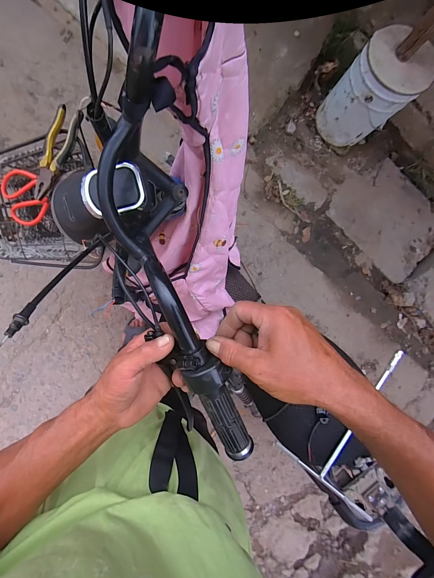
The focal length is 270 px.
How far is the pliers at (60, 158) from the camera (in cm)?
54.4
